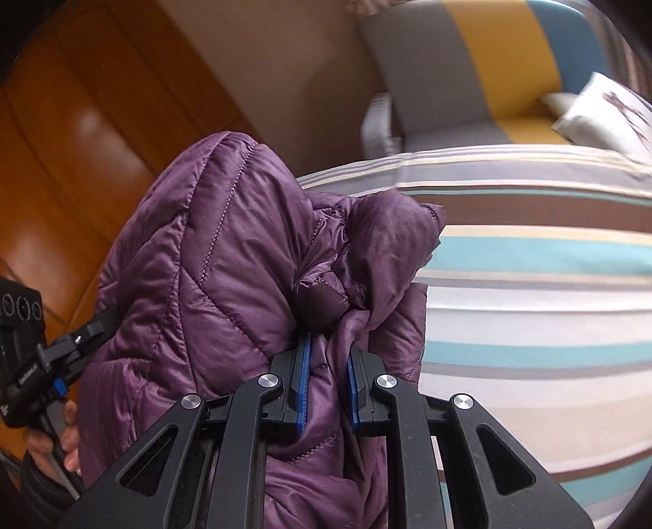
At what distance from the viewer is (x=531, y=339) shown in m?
0.126

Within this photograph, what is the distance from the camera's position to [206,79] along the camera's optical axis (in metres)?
1.075

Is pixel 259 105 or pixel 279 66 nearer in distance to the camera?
pixel 279 66

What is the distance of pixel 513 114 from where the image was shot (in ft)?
1.967

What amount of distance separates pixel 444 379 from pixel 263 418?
128 mm

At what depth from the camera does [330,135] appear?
132.2 cm

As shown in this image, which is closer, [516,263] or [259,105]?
[516,263]

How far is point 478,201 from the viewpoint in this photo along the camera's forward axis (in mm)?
222

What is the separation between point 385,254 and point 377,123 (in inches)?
24.30

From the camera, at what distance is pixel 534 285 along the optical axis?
0.478 feet

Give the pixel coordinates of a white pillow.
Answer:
(607, 110)

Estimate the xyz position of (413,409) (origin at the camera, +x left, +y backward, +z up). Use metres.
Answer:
(-0.026, -0.064, -0.042)

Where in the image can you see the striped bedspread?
[550, 309]

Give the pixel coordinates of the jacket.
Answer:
(212,261)

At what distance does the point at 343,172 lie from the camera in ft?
1.328

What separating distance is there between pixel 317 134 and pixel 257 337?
4.924 feet

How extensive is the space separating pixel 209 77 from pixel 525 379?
1.816 meters

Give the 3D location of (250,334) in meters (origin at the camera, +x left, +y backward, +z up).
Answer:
(0.032, -0.104, -0.027)

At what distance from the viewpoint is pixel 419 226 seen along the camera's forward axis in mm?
114

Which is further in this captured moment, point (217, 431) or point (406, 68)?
point (406, 68)

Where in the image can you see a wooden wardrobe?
[82, 134]
